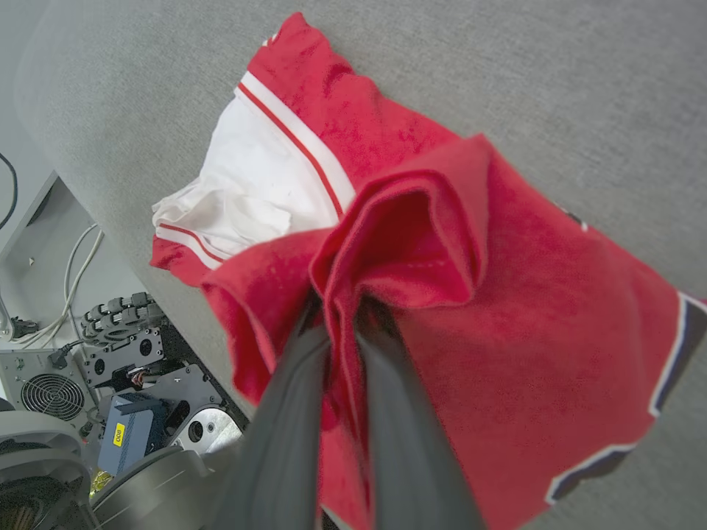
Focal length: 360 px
Input: Which is farther away in this picture, point (103, 219) or point (278, 107)?
A. point (278, 107) B. point (103, 219)
Output: B
Input: If you measured straight from point (51, 96) to point (487, 58) with a ruler, what would you get?
A. 91.4 cm B. 64.2 cm C. 45.1 cm
Output: C
Input: What is the direct line distance between point (35, 74) and point (103, 219)?
A. 6.7 cm B. 25.3 cm C. 13.1 cm D. 3.5 cm
Output: B
